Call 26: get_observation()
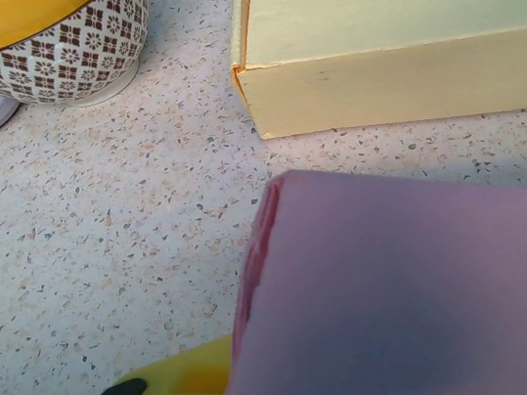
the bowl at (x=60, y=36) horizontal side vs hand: left
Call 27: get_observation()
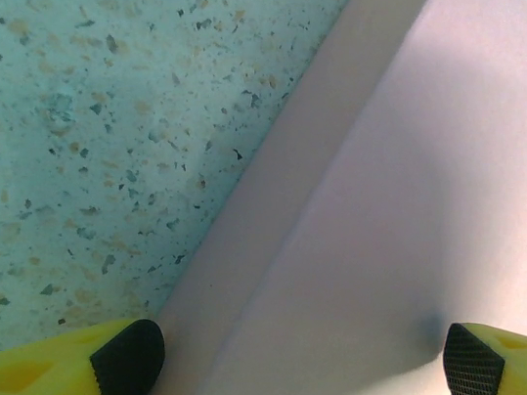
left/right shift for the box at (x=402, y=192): right 0.9 inches
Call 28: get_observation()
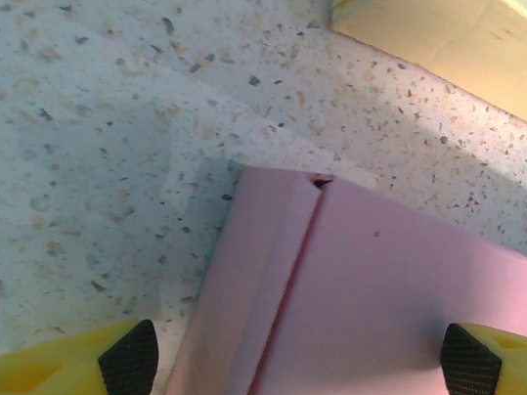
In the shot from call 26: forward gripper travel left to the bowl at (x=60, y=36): 4.1 inches
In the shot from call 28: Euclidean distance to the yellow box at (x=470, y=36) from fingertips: 3.6 inches
